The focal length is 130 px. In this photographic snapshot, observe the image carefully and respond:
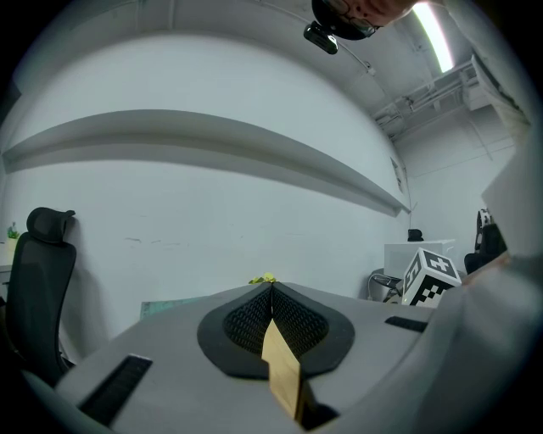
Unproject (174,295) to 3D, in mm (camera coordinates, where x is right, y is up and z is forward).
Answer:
(-395, -316, 395)

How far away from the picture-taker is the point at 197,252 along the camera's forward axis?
0.465 meters

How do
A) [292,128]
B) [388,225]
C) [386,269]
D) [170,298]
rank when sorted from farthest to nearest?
[388,225]
[386,269]
[292,128]
[170,298]

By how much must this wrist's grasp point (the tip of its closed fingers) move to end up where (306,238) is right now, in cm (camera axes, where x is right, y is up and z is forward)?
(18.4, -6.5, 58.5)

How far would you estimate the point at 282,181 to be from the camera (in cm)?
68.0

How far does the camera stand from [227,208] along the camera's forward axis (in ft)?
1.773

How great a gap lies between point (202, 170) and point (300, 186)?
20.71 inches

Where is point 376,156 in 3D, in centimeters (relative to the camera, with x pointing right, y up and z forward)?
(112.0, 66.0, 107.7)

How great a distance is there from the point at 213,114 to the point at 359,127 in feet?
4.697

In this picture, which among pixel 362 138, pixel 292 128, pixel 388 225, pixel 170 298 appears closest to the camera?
pixel 170 298

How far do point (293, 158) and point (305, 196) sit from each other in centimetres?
23.1

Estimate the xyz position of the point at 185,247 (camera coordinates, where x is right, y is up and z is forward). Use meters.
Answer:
(-0.347, -0.122, 0.448)

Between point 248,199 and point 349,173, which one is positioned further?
point 349,173

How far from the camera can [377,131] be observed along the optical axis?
1.428 m

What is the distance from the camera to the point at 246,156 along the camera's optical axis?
0.610 m

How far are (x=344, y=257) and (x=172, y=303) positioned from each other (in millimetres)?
983

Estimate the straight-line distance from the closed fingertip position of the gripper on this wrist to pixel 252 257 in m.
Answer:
0.473

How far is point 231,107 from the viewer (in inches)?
17.21

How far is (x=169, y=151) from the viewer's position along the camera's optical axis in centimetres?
45.5

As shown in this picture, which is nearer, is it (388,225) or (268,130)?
(268,130)

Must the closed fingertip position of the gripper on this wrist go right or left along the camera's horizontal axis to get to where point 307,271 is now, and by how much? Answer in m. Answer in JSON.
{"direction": "right", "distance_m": 0.188}

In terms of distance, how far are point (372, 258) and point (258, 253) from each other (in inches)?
43.97

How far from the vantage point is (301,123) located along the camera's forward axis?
0.605 m

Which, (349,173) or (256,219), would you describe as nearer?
(256,219)

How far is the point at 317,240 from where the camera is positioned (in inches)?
28.58

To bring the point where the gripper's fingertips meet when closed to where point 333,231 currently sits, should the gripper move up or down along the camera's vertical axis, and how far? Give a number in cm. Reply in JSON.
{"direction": "down", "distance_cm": 4.1}

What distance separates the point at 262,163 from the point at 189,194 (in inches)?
15.28
